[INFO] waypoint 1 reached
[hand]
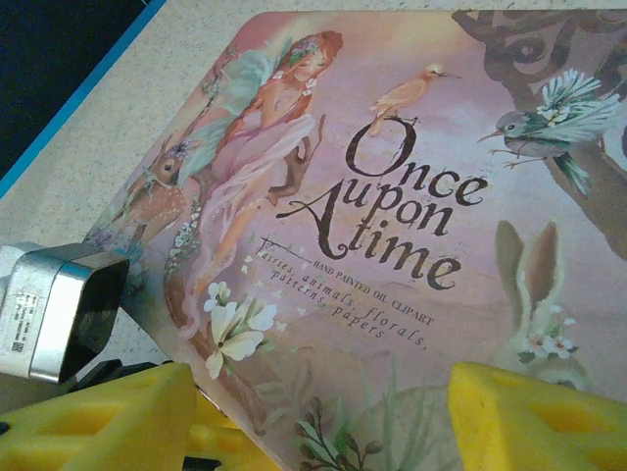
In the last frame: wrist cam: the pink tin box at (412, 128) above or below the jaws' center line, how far Up 4.6 cm.
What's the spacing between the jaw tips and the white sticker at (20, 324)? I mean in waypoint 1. 10.8 cm.
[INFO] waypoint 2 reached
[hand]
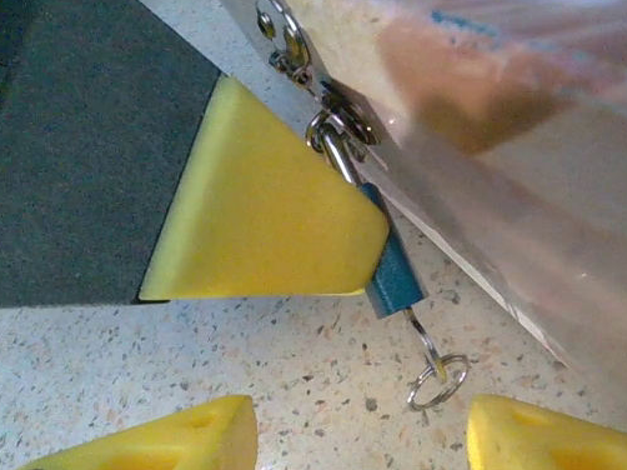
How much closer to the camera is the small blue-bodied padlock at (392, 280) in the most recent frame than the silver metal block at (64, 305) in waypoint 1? 3.8 cm.
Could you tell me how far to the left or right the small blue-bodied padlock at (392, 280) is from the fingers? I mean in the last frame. Right 0.6 cm.
